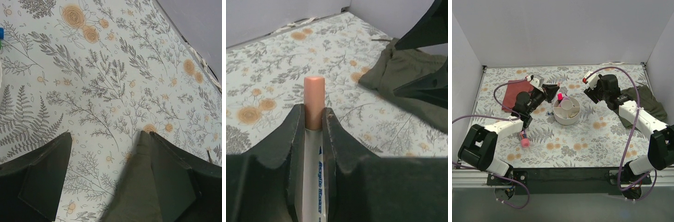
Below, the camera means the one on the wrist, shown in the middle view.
Q: How wide does the hand have to open to take the pale pink cap seen at (314,93)?
A: 1.2 cm
Q: The olive-green cloth seen at (429,112) to the pale pink cap seen at (314,93), how far?
A: 18.9 cm B: 42.8 cm C: 28.4 cm
A: B
Q: How long is the pale pink cap seen at (314,93) at its longest point?
A: 0.4 cm B: 0.8 cm C: 3.0 cm D: 1.6 cm
A: C
Q: From where this photo was taken, how far away is the pale pink cap seen at (314,93)?
A: 13.9 cm B: 7.8 cm
A: A
